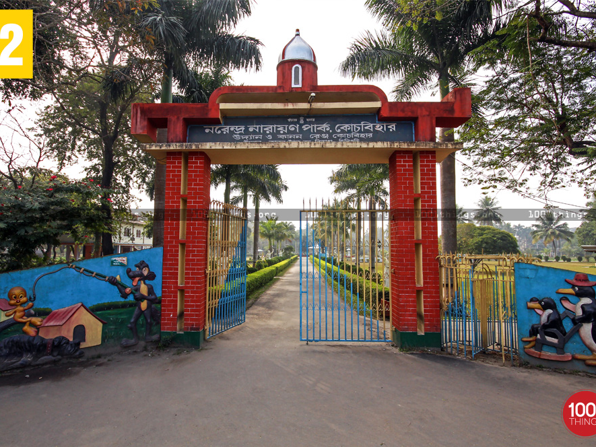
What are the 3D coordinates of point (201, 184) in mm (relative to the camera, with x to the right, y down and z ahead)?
(-1876, -751, 6097)

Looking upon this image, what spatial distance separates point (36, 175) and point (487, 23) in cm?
1383

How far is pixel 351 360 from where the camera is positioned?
5.46 metres

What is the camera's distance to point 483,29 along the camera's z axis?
10.5 meters

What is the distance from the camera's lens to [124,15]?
6.79 metres

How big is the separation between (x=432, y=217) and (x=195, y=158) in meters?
4.61

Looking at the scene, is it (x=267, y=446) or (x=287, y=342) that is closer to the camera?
(x=267, y=446)

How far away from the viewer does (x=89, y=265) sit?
18.4 ft

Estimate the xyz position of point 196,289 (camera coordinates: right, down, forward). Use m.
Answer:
(-1.92, 1.25, 5.91)

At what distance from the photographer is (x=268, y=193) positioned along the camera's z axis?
77.6 ft

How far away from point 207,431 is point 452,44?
12.7 metres

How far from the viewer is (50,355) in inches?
207

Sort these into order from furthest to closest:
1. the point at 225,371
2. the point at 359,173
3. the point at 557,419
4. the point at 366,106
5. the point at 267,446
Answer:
the point at 359,173 > the point at 366,106 > the point at 225,371 > the point at 557,419 > the point at 267,446

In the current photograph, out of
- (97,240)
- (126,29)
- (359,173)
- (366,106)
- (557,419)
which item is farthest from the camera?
(359,173)

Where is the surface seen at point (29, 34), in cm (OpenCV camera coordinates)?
(-511, -359, 582)

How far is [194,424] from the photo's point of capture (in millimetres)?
3562

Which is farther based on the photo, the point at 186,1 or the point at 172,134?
the point at 186,1

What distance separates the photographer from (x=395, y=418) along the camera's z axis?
3744 mm

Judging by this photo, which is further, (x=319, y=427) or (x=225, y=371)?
(x=225, y=371)

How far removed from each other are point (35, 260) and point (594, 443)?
9622 mm

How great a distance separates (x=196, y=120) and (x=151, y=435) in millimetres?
5164

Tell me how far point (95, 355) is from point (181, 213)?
294 centimetres

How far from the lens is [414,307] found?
589cm
